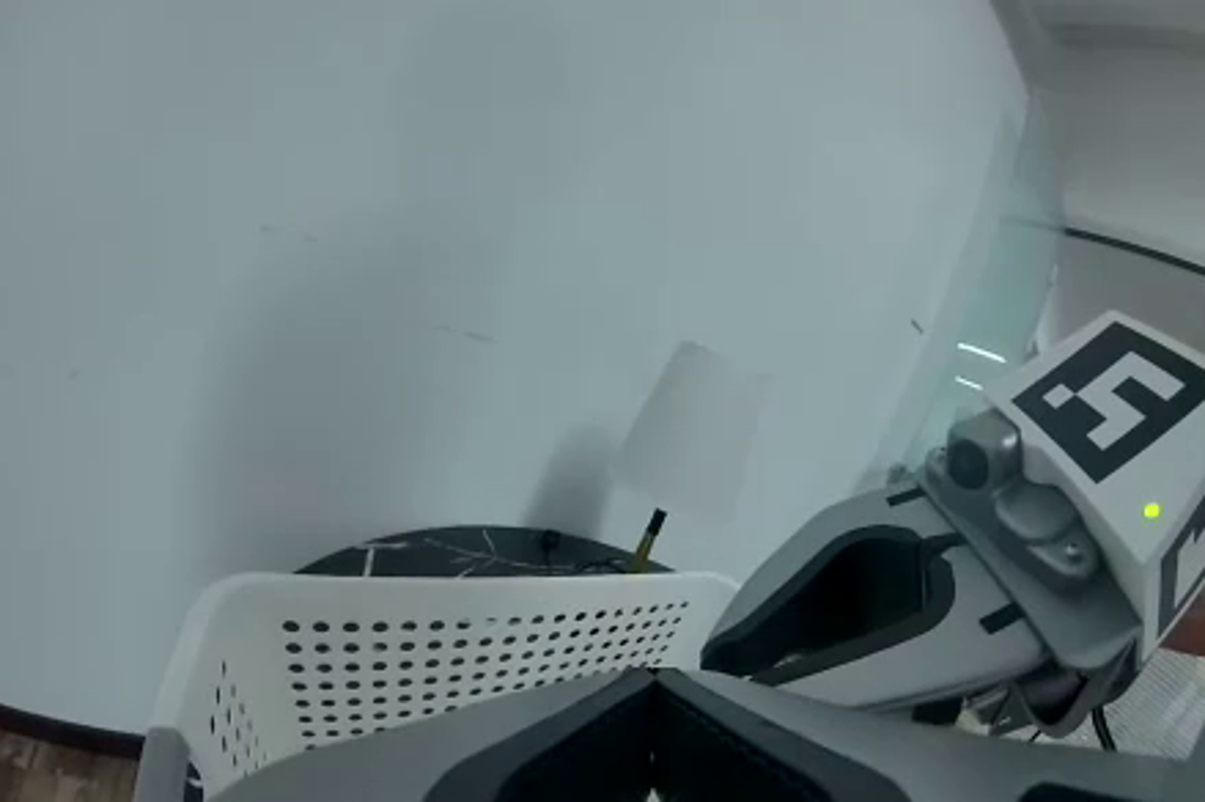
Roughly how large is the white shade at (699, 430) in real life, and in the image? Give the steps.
Physical span ≈ 17.0 cm
Edges: (663, 506), (732, 363)
Apparent span = √((732 - 663)² + (506 - 363)²) = 159 px
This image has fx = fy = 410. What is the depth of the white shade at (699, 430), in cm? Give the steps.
Distance from the camera = focal length · physical span / apparent span = 410 · 17.0 / 159 = 43.8 cm
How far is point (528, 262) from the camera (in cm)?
51.2
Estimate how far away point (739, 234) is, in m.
0.64
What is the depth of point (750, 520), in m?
0.97
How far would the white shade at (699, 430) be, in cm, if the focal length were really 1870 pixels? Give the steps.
Distance from the camera = focal length · physical span / apparent span = 1870 · 17.0 / 159 = 199.9 cm
